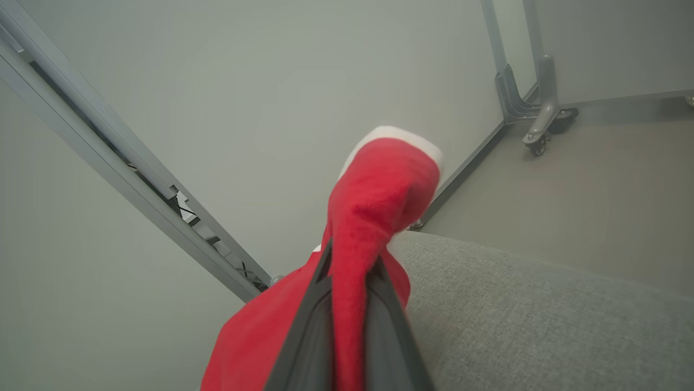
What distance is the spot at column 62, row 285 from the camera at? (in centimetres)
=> Relative to the camera, the spot at column 62, row 285 sits at a depth of 38.2 centimetres.
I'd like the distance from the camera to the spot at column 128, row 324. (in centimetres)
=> The camera is separated from the spot at column 128, row 324 by 43.6 centimetres.
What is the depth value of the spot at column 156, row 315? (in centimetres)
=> Relative to the camera, the spot at column 156, row 315 sits at a depth of 45.7 centimetres.
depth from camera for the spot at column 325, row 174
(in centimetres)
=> From where the picture was taken, the spot at column 325, row 174 is about 58.6 centimetres away.
